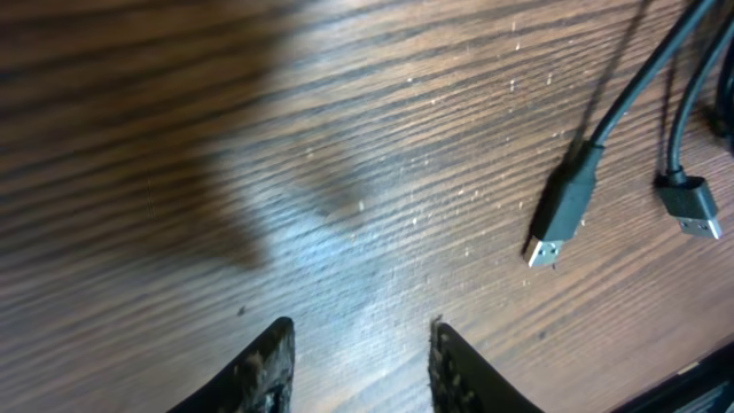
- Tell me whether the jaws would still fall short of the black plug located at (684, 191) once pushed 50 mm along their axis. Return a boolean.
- True
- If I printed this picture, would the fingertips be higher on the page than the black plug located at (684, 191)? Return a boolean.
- False.
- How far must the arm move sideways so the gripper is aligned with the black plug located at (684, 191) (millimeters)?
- Roughly 125 mm right.
